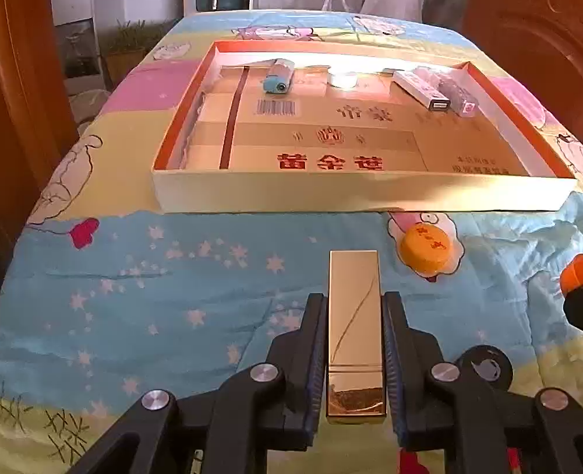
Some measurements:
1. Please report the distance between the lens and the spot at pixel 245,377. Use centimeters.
8.1
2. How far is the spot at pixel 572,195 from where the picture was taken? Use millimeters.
242
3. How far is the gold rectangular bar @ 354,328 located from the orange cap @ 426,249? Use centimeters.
10.1
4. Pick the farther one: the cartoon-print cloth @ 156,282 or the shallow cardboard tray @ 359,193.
shallow cardboard tray
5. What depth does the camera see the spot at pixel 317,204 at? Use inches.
8.5
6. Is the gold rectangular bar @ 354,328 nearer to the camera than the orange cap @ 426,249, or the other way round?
gold rectangular bar
